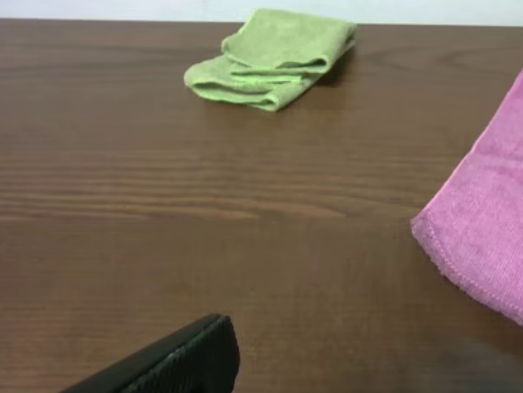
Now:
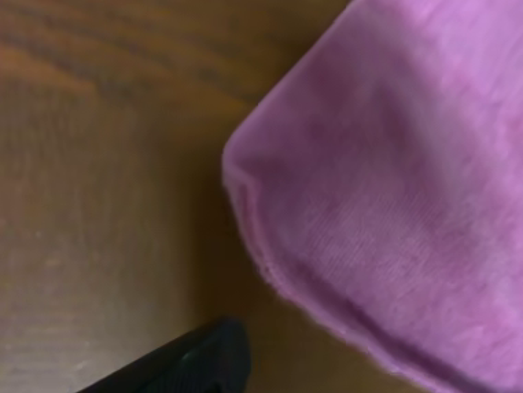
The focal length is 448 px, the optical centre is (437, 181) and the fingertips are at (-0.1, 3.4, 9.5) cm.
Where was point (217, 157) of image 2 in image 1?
[409, 234]
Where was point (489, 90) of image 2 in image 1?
out of view
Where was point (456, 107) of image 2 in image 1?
out of view
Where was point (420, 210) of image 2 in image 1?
out of view
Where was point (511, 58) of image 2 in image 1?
out of view
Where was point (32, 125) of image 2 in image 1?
[306, 234]
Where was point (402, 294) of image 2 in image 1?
out of view
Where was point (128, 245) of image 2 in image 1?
[366, 281]
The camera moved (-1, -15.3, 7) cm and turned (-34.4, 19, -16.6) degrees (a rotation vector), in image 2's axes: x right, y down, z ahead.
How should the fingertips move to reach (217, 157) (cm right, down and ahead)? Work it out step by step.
Match in image 1: (409, 234)
Lens distortion: small
Without the rotation = (409, 234) rotated by (34.4, -19, 16.6) degrees = (261, -101)
Shift in y = -101 - 157 = -258 px
Pixels from centre = -101 - 181 = -282 px
Depth = (focal length × move down - pixels from centre × move ahead) / shift = (448 × (-15.3) - (-282) × 7) / (-258) = (-6854.4 - (-1974)) / (-258) = -4880.4 / (-258) = 18.9 cm
Right of the camera = (x - centre x) × depth / focal length = (217 - 437) × 18.9 / 448 = -9.3 cm
Down from the camera = (y - centre y) × depth / focal length = (157 - 181) × 18.9 / 448 = -1.0 cm
Offset = (right, down, depth) - fingertips = (-9.3, -1.0, 18.9) - (-0.1, 3.4, 9.5) = (-9.2, -4.4, 9.4) cm
Between the fingers? no
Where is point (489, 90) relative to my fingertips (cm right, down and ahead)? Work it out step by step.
Match in image 1: out of view, so can't triangulate
Depth by eye ≈ 26.2 cm
Right of the camera = (x - centre x) × depth / focal length = (489 - 437) × 26.2 / 448 = 3.0 cm
Down from the camera = (y - centre y) × depth / focal length = (90 - 181) × 26.2 / 448 = -5.3 cm
Offset = (right, down, depth) - fingertips = (3.0, -5.3, 26.2) - (-0.1, 3.4, 9.5) = (3.1, -8.7, 16.7) cm
Between the fingers? no
